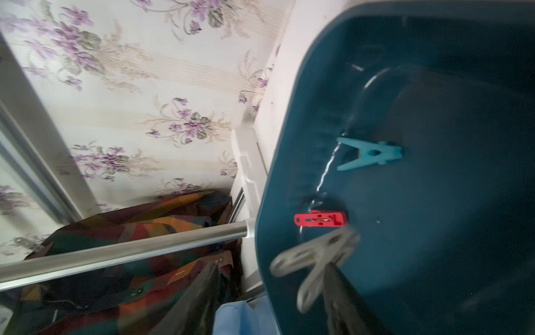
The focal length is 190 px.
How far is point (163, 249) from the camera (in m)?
0.230
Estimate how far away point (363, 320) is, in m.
0.062
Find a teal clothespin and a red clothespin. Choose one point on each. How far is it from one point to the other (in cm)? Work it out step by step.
Teal clothespin: pixel (370, 153), depth: about 15.0 cm
Red clothespin: pixel (320, 218), depth: about 19.7 cm
Gap in the image plane: about 6.6 cm
Depth gap = 19.7 - 15.0 = 4.7 cm
Straight-line distance = sqrt(gap in the image plane^2 + depth gap^2) = sqrt(6.6^2 + 4.7^2) = 8.1 cm
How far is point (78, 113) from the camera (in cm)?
33.7
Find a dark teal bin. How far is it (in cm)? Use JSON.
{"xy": [289, 145], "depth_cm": 18.8}
